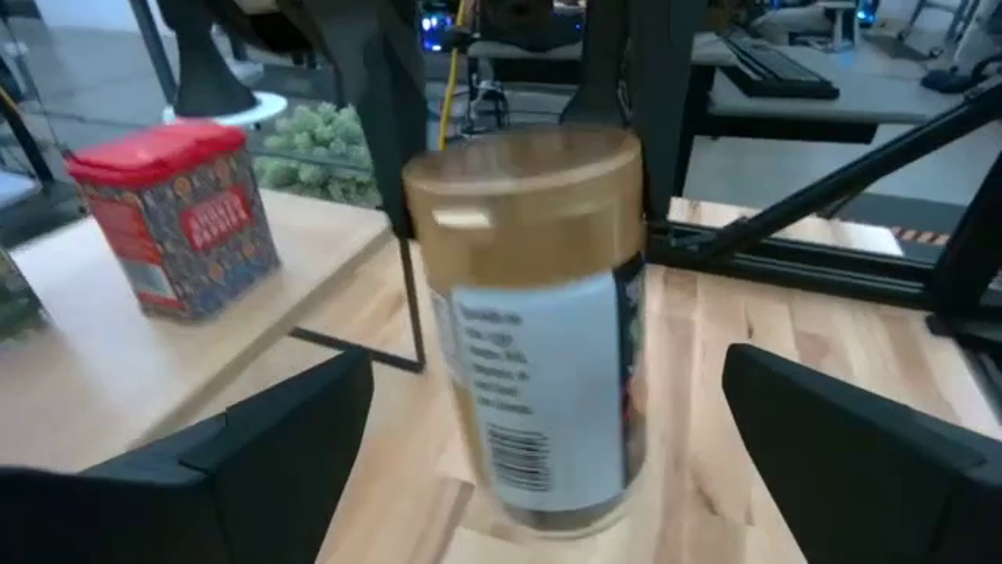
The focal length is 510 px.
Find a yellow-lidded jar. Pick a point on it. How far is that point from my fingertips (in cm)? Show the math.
Where the fingertips would meet: pixel (552, 375), depth ≈ 11.0 cm
Yellow-lidded jar: pixel (523, 198), depth ≈ 10.4 cm
Forward = object depth − fingertip depth = 10.4 − 11.0 = -0.6 cm
Right of the fingertips ≈ -0.6 cm
Down from the fingertips ≈ -3.7 cm
Straight-line distance = √(forward² + right² + down²) = √((-0.6)² + (-0.6)² + (-3.7)²) = 3.8 cm
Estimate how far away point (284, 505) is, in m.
0.074
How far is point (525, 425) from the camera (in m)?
0.128
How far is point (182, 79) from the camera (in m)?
1.642
